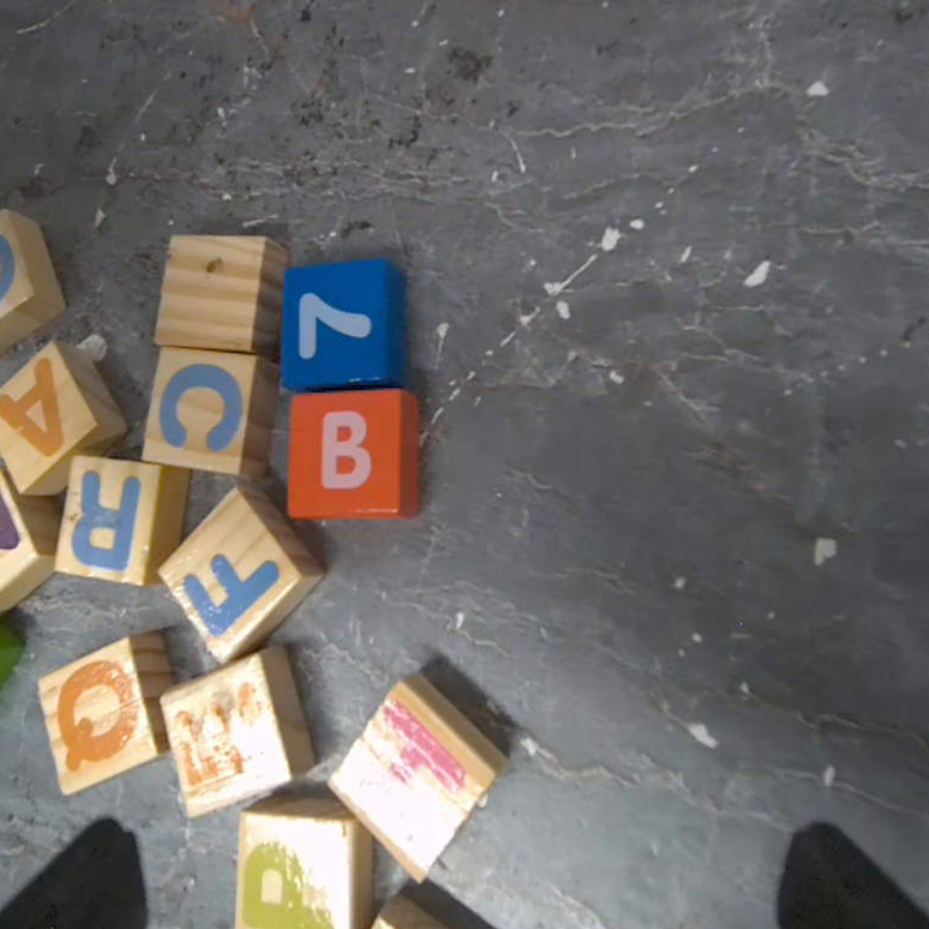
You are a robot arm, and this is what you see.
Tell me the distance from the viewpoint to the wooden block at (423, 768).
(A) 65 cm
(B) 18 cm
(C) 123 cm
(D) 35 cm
(B) 18 cm
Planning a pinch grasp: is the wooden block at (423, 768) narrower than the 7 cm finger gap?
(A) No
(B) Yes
(B) Yes
